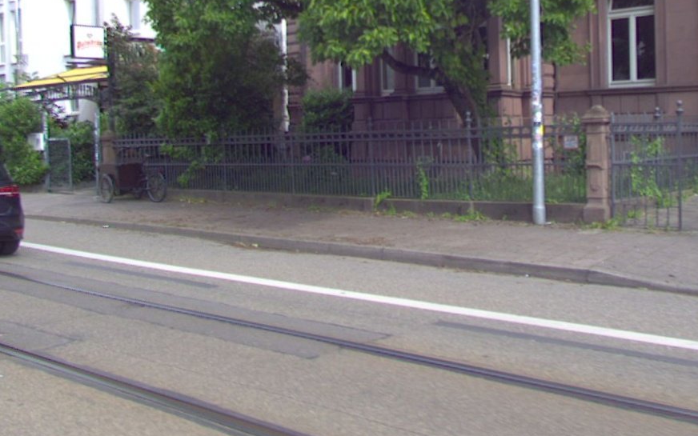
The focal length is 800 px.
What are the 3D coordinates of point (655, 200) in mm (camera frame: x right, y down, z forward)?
(4931, -265, 12516)

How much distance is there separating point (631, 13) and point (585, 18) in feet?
18.3

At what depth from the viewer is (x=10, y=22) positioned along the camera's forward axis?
3636 cm

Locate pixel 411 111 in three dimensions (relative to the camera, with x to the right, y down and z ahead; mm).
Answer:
(1492, -2463, 18837)

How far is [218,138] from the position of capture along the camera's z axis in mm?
17477

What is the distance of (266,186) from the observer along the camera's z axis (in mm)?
19369

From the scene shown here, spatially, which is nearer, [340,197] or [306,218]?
[306,218]

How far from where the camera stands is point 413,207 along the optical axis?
536 inches

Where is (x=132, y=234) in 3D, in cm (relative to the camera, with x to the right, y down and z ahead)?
(-384, 25, 1486)

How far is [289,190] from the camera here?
19004mm

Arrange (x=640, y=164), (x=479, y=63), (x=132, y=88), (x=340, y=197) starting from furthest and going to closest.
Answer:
(x=132, y=88) → (x=340, y=197) → (x=479, y=63) → (x=640, y=164)

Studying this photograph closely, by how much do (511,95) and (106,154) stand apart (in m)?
10.0

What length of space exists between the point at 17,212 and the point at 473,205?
6.65 m

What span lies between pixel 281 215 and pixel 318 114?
17.5ft

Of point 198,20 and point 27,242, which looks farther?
point 198,20

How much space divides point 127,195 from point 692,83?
12.6m

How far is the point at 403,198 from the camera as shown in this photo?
15.0 metres

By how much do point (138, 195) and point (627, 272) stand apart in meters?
13.0

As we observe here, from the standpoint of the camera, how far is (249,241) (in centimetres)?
1279

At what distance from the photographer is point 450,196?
13.6 m

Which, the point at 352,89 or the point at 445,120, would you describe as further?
the point at 352,89

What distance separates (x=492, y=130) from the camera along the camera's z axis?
14.8 m

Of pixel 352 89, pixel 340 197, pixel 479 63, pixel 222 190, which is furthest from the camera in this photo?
pixel 352 89
